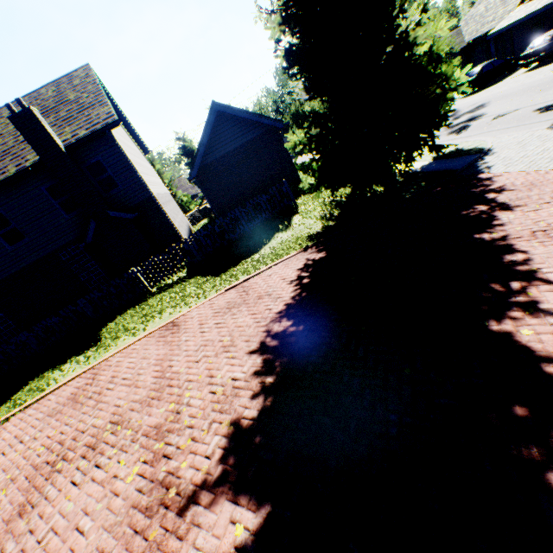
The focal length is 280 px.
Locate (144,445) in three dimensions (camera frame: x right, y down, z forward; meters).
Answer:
(-2.22, 2.85, 4.66)

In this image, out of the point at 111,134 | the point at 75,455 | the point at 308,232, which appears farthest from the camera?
the point at 111,134

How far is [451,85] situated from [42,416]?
15.9 metres

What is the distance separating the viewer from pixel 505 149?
10633 millimetres

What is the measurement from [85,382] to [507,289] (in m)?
10.2

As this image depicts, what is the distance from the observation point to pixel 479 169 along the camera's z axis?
10.3 metres

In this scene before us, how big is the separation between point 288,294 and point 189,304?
411 cm

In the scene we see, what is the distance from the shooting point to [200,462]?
389 cm

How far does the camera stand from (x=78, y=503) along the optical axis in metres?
4.22

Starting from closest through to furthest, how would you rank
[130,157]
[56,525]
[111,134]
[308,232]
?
[56,525] < [308,232] < [111,134] < [130,157]

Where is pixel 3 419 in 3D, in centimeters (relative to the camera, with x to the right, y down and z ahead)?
(-801, 419, 810)

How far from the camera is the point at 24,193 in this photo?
12.8 m

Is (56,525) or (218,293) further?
(218,293)

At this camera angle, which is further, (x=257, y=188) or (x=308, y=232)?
(x=257, y=188)

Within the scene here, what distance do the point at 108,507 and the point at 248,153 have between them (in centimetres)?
1492

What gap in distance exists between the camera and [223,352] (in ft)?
20.0

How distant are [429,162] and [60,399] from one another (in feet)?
56.5

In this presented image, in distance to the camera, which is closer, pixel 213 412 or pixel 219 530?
pixel 219 530

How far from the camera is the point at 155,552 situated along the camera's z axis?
3135 mm

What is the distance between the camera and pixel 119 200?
1396cm

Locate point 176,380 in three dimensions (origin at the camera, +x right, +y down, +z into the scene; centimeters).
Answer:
(-213, 223, 591)

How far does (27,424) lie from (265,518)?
7.85 meters

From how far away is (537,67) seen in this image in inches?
784
